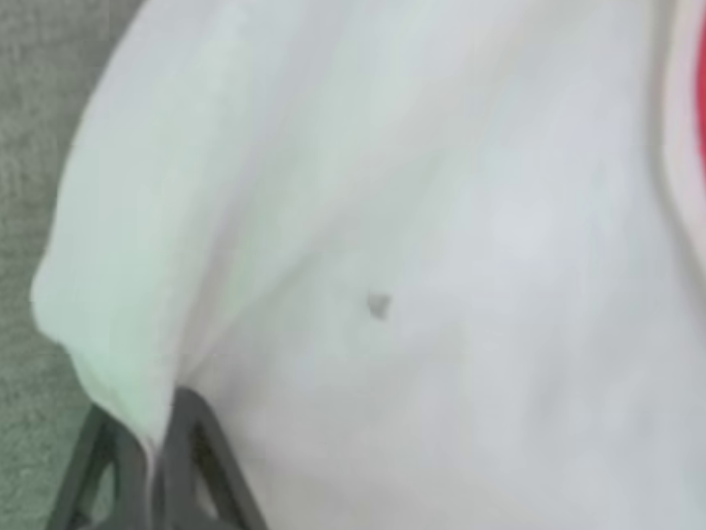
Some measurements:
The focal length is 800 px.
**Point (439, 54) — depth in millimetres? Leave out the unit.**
105

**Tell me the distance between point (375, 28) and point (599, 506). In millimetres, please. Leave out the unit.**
68

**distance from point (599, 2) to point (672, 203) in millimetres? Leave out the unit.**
28

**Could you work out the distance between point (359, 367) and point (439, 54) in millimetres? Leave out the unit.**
40

